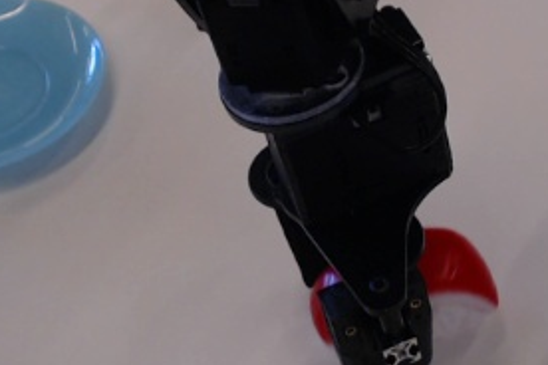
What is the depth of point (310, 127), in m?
0.307
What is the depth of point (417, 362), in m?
0.373
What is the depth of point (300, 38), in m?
0.293
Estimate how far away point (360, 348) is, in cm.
34.3
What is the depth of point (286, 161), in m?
0.320
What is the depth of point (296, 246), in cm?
39.7
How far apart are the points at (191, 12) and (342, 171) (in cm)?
6.0
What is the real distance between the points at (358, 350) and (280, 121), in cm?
7.8
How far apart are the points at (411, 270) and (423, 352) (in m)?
0.035
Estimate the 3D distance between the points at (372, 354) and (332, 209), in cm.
5.3
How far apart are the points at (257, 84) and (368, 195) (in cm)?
5.1
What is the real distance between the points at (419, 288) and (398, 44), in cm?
6.9
